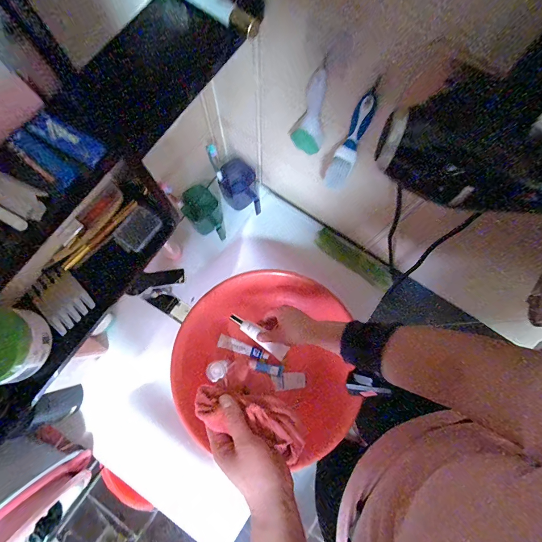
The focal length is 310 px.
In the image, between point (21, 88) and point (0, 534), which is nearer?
point (21, 88)

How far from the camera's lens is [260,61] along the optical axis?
0.435 m

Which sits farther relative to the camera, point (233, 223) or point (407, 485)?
point (233, 223)

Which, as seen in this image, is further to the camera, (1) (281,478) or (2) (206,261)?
(2) (206,261)

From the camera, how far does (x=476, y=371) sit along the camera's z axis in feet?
1.156

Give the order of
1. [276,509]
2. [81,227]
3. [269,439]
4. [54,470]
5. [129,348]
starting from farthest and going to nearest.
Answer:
1. [129,348]
2. [54,470]
3. [81,227]
4. [269,439]
5. [276,509]

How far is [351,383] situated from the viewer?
0.472 m

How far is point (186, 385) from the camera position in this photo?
1.872 ft

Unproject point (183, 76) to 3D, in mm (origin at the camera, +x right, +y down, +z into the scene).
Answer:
(-96, -214, 336)

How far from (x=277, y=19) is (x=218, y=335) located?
0.567 meters

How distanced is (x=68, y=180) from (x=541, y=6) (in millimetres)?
356

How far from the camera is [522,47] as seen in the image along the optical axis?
21.5 centimetres

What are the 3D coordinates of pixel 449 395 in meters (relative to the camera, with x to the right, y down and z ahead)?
(0.211, 0.147, 0.362)

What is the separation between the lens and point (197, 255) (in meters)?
0.747

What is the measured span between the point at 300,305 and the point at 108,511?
1548 millimetres

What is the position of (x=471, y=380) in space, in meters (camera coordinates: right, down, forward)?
(0.230, 0.125, 0.351)

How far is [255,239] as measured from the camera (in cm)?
80.1

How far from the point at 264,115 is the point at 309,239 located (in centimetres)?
32.4

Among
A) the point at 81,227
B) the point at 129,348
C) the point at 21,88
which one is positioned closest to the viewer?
the point at 21,88

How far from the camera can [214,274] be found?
0.791 meters

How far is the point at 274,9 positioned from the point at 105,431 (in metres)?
0.810

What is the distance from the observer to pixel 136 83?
1.104 feet

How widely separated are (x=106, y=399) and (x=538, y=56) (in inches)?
33.28
